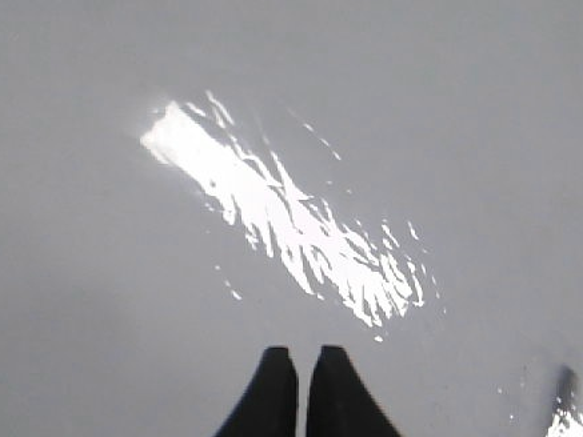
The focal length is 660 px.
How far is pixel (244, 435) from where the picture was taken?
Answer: 8.3 centimetres.
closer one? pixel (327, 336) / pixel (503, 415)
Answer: Pixel (327, 336).
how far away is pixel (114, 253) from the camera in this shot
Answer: 21.1 centimetres.
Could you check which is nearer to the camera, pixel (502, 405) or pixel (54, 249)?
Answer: Pixel (54, 249).
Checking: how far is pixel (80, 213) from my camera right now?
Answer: 20.8 centimetres.
